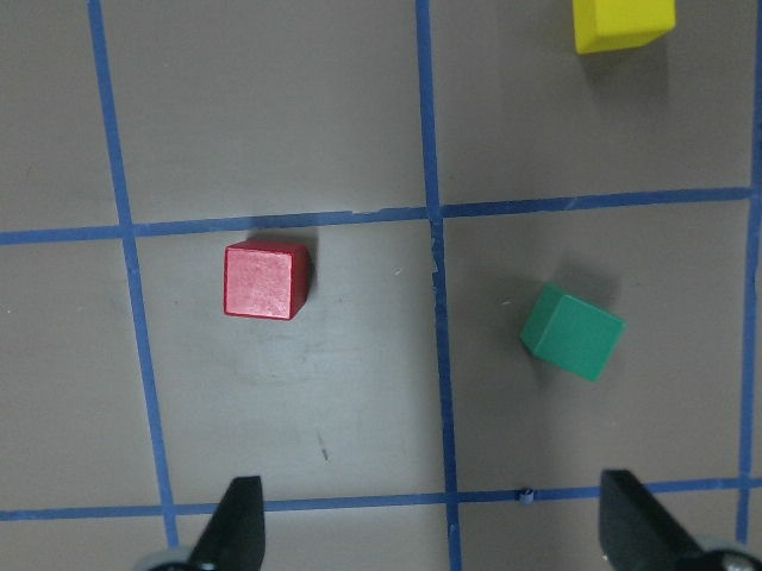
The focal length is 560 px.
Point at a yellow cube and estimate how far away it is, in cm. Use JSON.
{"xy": [607, 24], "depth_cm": 35.3}
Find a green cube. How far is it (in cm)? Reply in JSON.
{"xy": [569, 333], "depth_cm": 38.7}
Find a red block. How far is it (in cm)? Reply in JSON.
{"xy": [266, 273], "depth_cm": 38.7}
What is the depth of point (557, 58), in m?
0.40
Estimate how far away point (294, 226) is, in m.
0.43
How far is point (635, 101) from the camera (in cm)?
40.6
